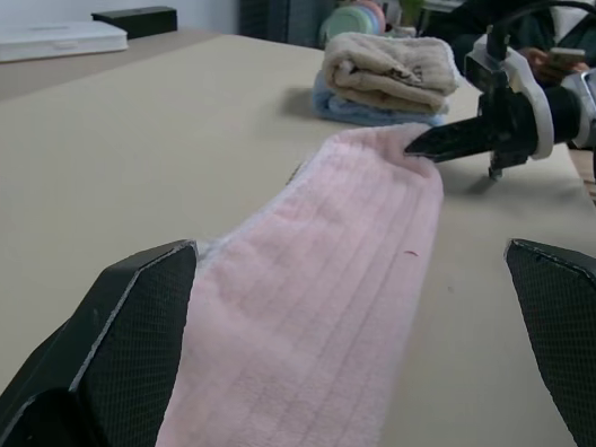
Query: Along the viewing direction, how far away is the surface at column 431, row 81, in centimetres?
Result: around 48.1 cm
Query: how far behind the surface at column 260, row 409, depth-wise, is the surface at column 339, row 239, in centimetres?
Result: around 11.2 cm
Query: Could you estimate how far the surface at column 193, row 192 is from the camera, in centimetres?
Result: around 33.7 cm
